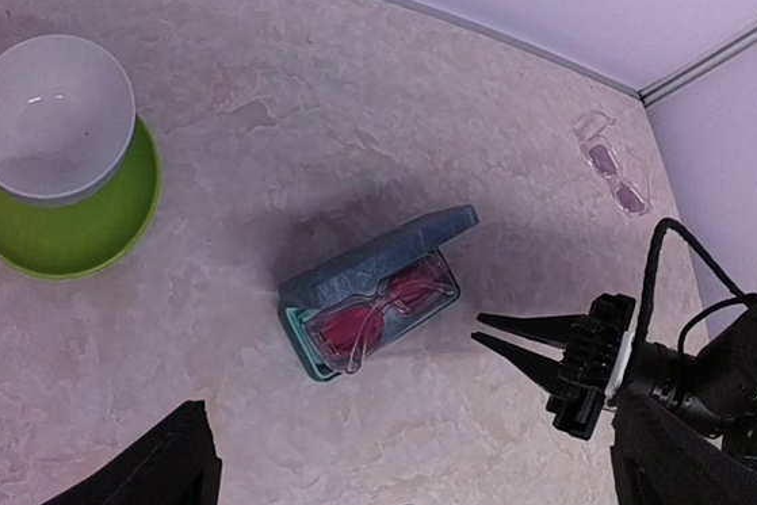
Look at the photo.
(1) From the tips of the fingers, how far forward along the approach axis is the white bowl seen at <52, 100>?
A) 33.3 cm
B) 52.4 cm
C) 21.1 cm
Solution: C
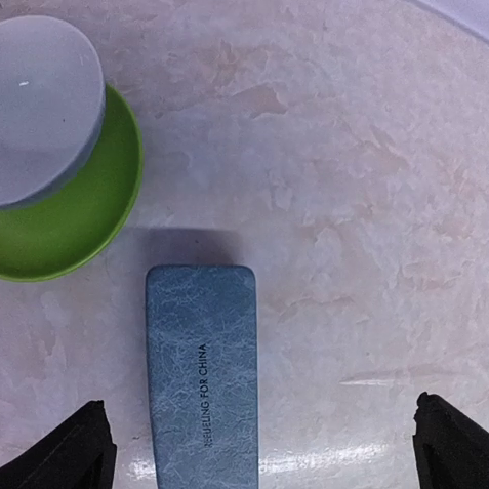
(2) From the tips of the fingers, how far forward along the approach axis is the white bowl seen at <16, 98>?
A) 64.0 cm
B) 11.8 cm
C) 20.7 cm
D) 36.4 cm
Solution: B
